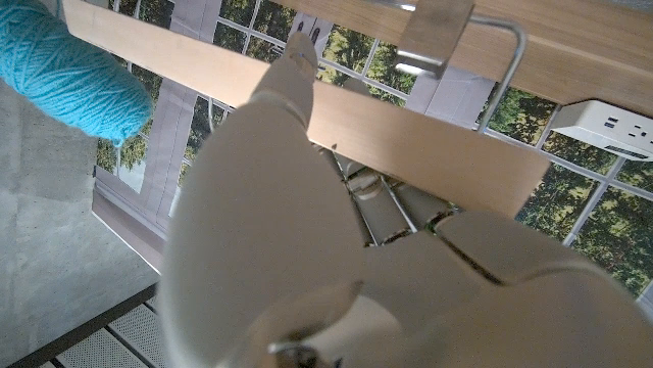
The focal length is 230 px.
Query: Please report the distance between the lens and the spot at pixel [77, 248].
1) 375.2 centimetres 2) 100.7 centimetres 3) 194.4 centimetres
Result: 2
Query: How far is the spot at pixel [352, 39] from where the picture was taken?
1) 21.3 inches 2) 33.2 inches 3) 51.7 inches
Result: 1
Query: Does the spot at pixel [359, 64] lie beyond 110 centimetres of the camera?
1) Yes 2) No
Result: 2
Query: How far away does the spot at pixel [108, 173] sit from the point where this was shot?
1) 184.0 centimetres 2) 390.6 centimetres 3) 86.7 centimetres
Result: 3
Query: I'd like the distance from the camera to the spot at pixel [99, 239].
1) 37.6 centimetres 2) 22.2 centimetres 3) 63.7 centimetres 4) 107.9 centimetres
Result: 4
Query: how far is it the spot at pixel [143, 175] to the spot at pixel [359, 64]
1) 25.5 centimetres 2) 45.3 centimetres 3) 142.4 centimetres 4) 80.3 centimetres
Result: 4
